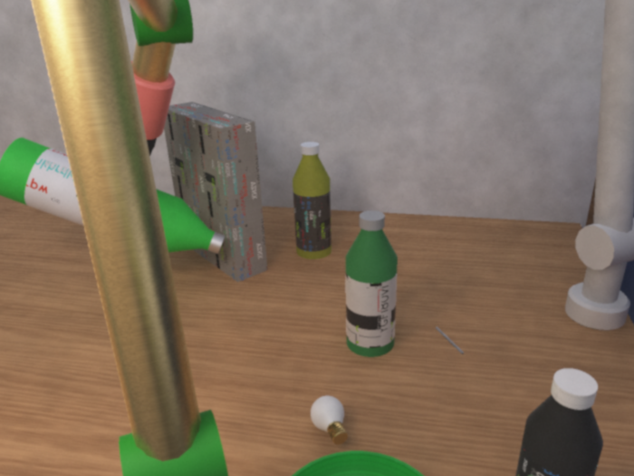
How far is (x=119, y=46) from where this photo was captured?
291 mm

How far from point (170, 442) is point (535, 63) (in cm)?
86.3

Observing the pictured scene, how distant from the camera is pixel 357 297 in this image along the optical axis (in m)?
0.654

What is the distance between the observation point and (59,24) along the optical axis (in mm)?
275

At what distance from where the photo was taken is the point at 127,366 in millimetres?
322

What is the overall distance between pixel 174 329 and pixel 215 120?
0.529 m

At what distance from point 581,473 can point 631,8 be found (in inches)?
19.79

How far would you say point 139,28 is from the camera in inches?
23.65

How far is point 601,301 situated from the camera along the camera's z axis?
71.3 centimetres

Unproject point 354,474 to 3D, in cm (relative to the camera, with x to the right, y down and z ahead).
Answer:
(3.5, 21.7, 49.0)

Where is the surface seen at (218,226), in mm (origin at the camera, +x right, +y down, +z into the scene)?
(-156, -18, 859)

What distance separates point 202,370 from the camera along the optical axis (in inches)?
26.59

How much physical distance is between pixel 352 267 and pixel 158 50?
33.9 cm

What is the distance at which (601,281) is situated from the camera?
702 millimetres

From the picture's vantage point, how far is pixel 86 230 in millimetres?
308

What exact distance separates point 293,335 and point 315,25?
22.25 inches

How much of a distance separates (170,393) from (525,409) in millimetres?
428

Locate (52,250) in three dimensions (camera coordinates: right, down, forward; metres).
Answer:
(-0.483, 0.023, 0.994)
